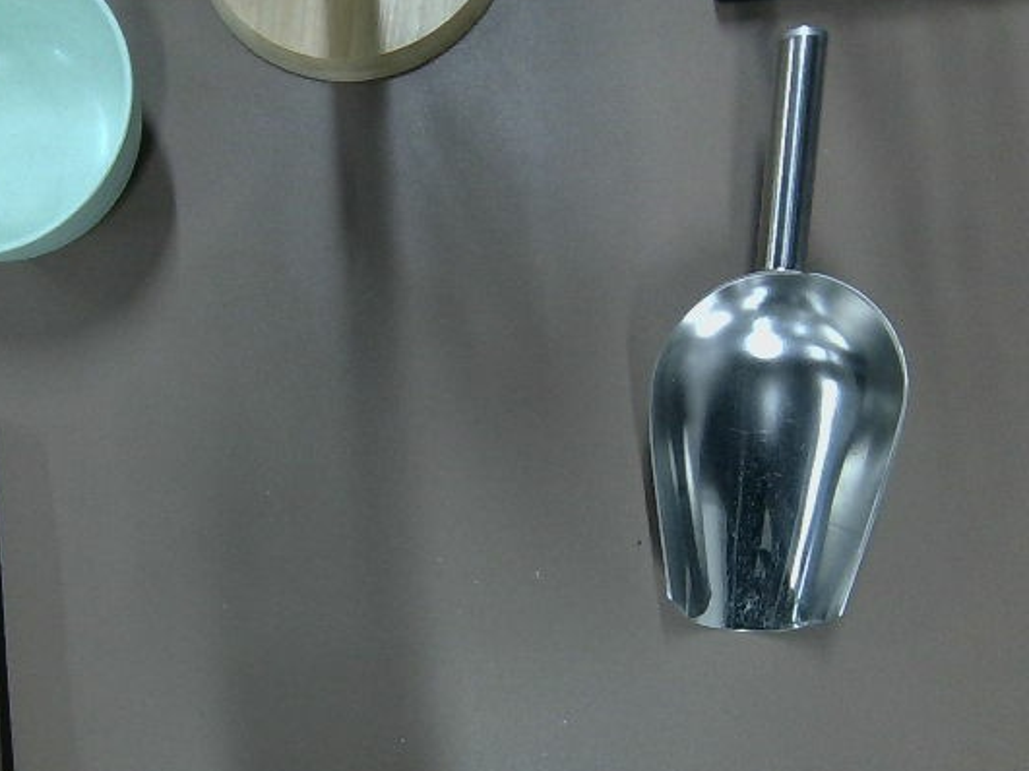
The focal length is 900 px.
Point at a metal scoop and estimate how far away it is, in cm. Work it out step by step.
Pixel: (781, 380)
Opposite edges: (694, 307), (904, 369)
Apparent size = √((904 − 694)² + (369 − 307)²) = 219 px
Physical size ≈ 8.1 cm
Distance = focal length × physical size / apparent size = 900 × 8.1 / 219 = 33.3 cm
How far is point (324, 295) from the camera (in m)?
0.406
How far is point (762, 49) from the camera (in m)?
0.396
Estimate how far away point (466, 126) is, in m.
0.406
